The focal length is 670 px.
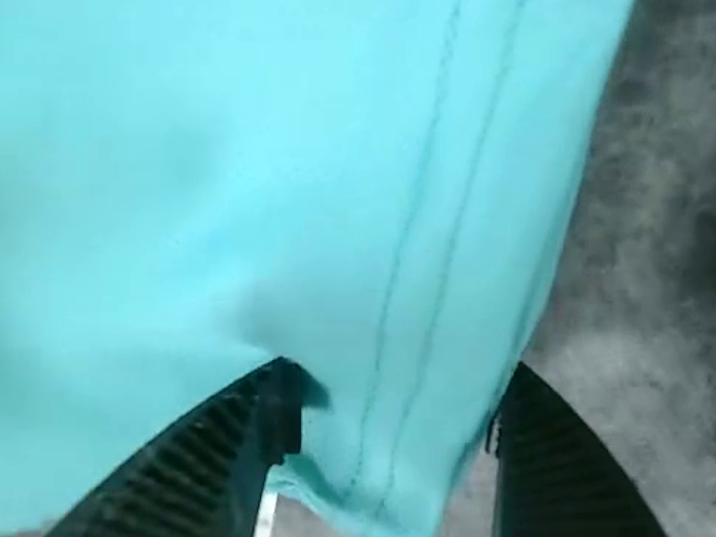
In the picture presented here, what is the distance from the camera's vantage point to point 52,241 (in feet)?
0.414

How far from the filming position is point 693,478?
0.142 m

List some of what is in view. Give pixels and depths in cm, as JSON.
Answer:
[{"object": "teal shirt", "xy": [143, 198], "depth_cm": 12.2}]

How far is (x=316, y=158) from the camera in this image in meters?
0.114

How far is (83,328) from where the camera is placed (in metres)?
0.133

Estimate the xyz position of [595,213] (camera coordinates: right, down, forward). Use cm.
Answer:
(4.1, -0.9, 11.7)

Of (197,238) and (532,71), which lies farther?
(197,238)

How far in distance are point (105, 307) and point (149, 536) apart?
0.057 meters

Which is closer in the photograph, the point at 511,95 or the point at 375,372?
the point at 511,95

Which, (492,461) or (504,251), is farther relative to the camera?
(492,461)

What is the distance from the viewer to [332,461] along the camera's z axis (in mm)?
138

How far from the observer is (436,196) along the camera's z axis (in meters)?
0.113

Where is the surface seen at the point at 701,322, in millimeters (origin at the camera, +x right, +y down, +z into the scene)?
(63, 10, 125)

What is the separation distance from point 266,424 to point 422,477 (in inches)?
1.49

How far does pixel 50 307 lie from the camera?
0.132 m

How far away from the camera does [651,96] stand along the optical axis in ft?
0.354

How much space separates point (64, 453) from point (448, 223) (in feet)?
0.324

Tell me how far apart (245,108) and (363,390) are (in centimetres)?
5.7
